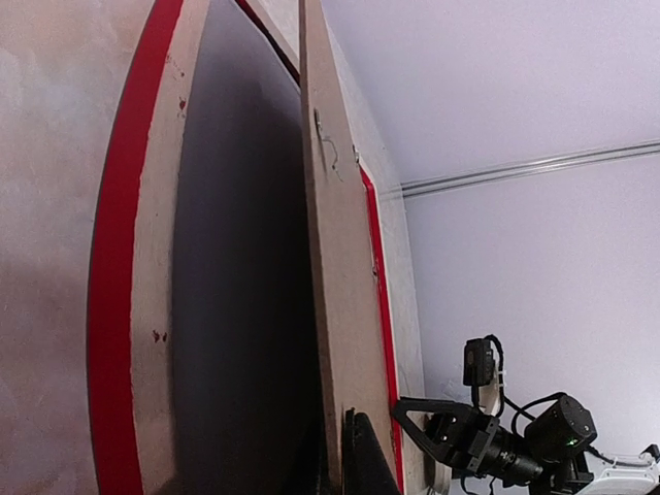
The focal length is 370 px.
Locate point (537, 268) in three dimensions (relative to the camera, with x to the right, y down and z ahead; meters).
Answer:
(0.501, 0.050, 0.786)

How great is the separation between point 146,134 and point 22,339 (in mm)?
67

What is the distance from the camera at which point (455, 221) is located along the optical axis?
0.90 metres

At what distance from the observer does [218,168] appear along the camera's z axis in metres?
0.13

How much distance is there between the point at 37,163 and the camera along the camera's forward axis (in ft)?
0.24

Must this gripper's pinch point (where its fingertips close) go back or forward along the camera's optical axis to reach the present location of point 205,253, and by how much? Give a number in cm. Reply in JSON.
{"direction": "forward", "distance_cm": 2.4}

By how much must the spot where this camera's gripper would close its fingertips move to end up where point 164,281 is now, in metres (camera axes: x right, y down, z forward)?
(-0.049, -0.041, 0.002)

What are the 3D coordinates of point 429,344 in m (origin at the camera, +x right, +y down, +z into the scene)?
(0.232, 0.228, 0.817)

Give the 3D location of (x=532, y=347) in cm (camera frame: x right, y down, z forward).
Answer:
(46.6, 22.8, 73.3)

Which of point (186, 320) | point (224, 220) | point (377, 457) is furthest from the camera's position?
point (224, 220)

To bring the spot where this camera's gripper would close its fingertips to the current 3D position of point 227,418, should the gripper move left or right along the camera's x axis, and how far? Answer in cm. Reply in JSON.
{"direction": "left", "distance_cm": 3.7}

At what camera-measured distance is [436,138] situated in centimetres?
76.6

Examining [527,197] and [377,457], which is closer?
[377,457]

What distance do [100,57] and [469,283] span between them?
860 millimetres

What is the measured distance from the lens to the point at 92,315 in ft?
0.28

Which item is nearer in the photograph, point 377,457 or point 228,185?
point 377,457

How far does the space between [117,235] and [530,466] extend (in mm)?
428

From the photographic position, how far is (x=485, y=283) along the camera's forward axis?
821 millimetres

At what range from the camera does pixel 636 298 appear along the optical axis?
2.184ft

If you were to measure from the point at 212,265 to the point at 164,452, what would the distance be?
0.06 metres

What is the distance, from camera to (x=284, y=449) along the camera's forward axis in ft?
0.47

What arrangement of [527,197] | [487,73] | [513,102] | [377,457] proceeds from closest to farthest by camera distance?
1. [377,457]
2. [487,73]
3. [513,102]
4. [527,197]

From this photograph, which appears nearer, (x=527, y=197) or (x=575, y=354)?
(x=575, y=354)

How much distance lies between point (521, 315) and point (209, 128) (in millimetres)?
831

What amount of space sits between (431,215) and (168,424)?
35.71 inches

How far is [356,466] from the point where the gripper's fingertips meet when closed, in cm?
2.9

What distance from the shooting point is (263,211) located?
0.17m
